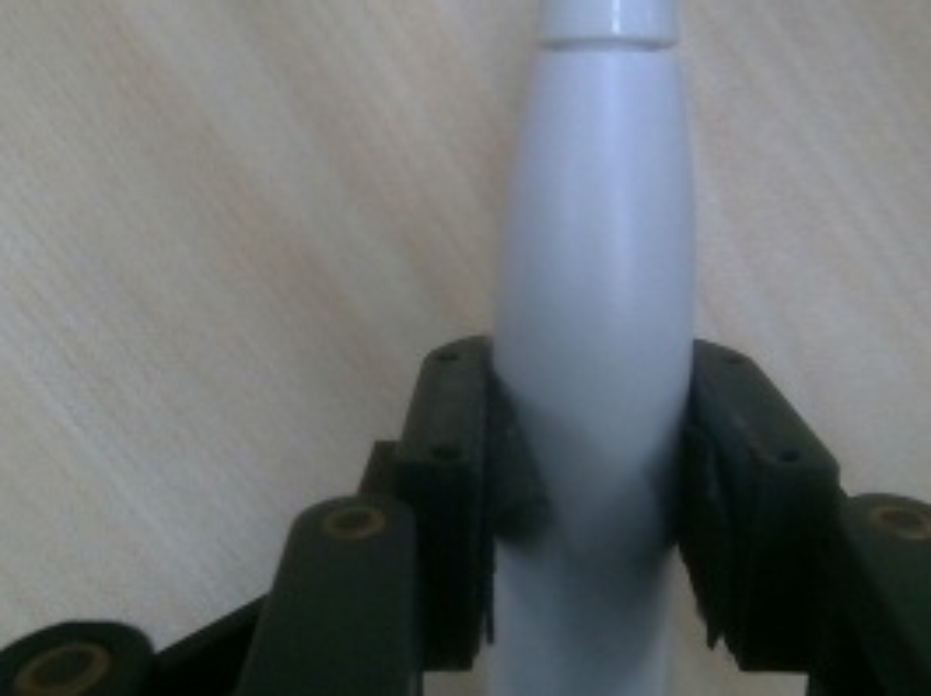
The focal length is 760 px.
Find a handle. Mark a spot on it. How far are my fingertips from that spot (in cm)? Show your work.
Where the fingertips would meet: at (569, 390), depth ≈ 11.2 cm
Handle: at (593, 382), depth ≈ 8.5 cm
Ahead = object depth - fingertip depth = 8.5 - 11.2 = -2.7 cm
Right of the fingertips ≈ 0.0 cm
Down from the fingertips ≈ -0.2 cm
Straight-line distance = sqrt(ahead^2 + right^2 + down^2) = sqrt((-2.7)^2 + 0.0^2 + (-0.2)^2) = 2.7 cm
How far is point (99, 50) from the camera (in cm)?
11.5
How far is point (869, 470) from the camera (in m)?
0.130
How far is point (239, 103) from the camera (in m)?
0.117
